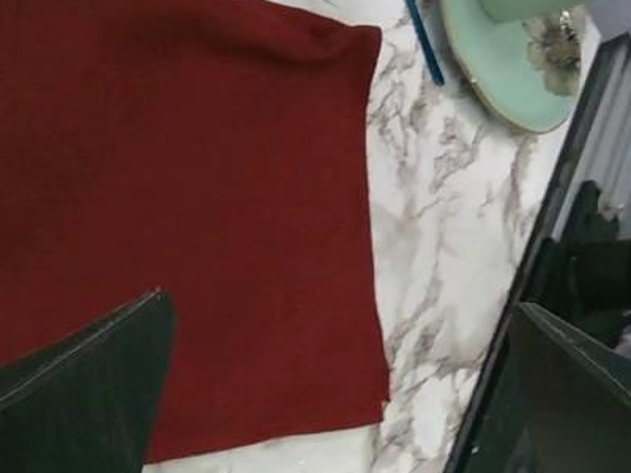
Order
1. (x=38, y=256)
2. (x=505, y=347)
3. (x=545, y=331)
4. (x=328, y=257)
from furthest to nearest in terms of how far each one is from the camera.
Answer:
(x=505, y=347) > (x=328, y=257) > (x=38, y=256) > (x=545, y=331)

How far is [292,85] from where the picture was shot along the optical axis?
0.38 m

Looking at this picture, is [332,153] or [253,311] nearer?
[253,311]

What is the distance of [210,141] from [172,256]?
67 mm

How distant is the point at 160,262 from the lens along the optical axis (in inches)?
12.23

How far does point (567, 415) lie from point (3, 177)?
0.25 meters

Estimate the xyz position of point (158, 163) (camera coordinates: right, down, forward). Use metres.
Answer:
(-0.078, -0.037, 0.317)

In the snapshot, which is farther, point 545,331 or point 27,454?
point 545,331

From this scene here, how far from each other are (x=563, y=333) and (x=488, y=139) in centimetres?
40.8

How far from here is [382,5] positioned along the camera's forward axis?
0.44 metres

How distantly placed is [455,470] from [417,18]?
1.088 feet

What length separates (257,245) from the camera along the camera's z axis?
0.35m

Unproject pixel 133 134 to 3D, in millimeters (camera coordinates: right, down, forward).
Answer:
(-89, -50, 310)

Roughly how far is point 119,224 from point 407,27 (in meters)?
0.27

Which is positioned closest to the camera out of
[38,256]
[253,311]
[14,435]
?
[14,435]

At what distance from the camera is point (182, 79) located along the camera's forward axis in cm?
33.2

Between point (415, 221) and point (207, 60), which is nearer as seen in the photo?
point (207, 60)

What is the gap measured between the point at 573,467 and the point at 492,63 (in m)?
0.45

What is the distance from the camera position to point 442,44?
0.47 meters

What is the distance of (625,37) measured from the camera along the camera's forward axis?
2.202 ft

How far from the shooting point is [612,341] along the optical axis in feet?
1.88

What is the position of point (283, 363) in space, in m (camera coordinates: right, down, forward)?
(-0.018, 0.071, 0.348)

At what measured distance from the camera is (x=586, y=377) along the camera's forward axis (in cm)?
9.3
